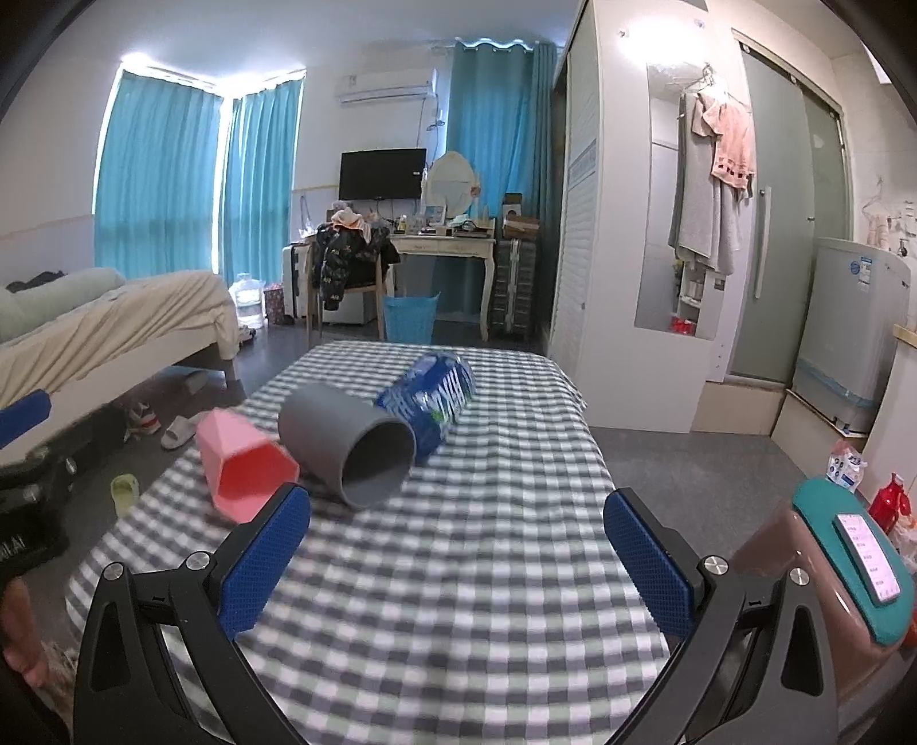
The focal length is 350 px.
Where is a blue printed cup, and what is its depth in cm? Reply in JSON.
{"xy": [433, 399], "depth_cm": 28.4}
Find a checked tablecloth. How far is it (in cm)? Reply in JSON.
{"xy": [505, 551], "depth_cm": 20.8}
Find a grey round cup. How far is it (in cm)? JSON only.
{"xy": [350, 444], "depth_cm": 21.1}
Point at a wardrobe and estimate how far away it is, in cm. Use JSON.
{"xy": [608, 230], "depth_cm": 108.6}
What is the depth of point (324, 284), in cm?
169.2
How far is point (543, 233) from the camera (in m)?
2.36
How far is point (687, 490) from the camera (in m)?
0.99
